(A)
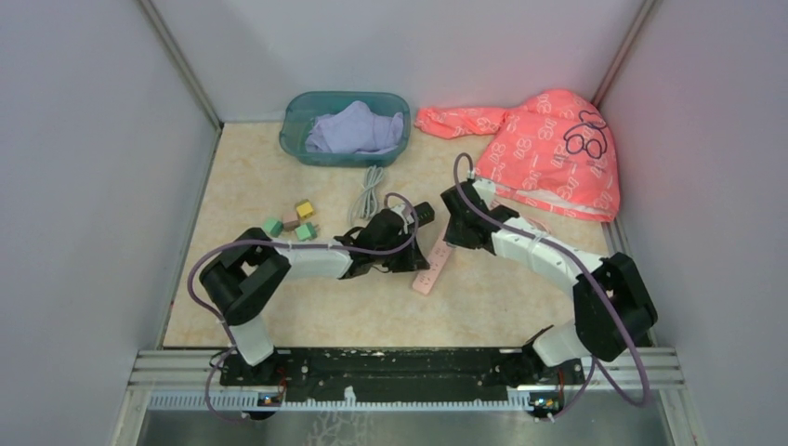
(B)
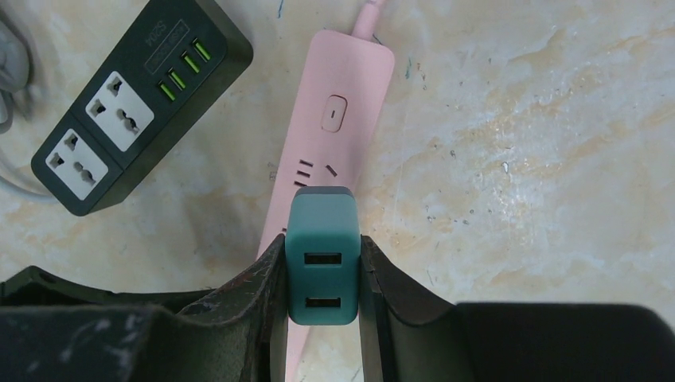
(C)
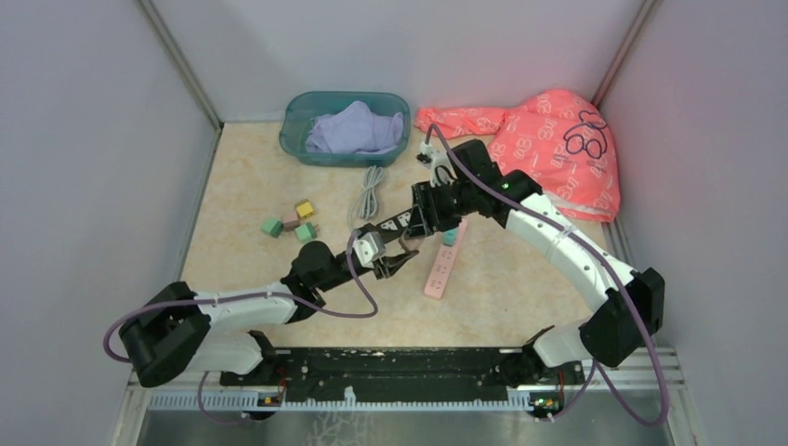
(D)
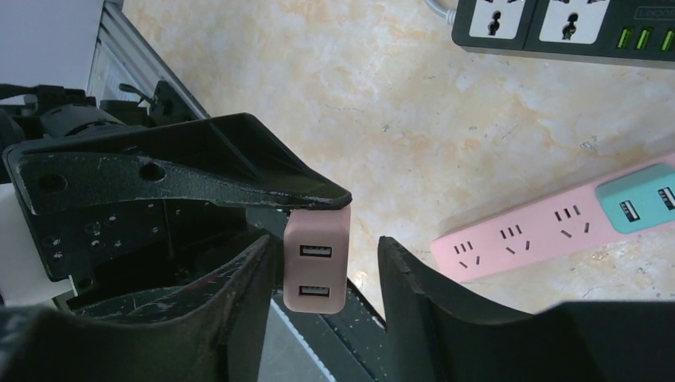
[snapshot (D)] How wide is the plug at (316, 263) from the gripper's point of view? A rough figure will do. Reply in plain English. Edge to edge, the plug at (316, 263) spans 1 inch.
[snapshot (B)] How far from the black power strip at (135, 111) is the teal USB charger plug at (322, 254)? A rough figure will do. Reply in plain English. The straight-line distance between the teal USB charger plug at (322, 254) and the black power strip at (135, 111) is 6 inches.
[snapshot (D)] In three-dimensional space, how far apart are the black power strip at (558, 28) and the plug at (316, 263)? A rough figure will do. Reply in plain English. The Euclidean distance from the black power strip at (558, 28) to the plug at (316, 263) measures 9 inches.
